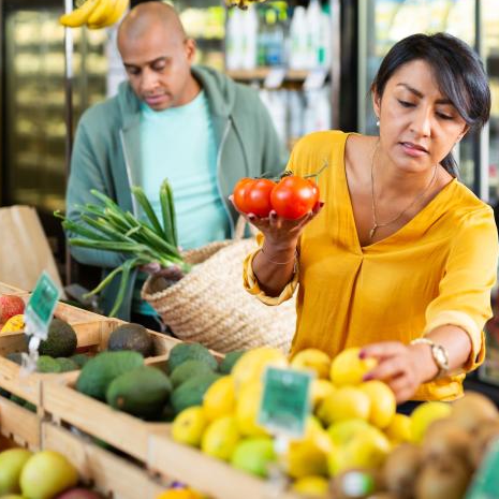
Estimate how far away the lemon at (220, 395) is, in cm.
145.6
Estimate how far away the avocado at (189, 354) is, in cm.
183.2
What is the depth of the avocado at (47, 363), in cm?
183.0
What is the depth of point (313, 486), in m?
1.264
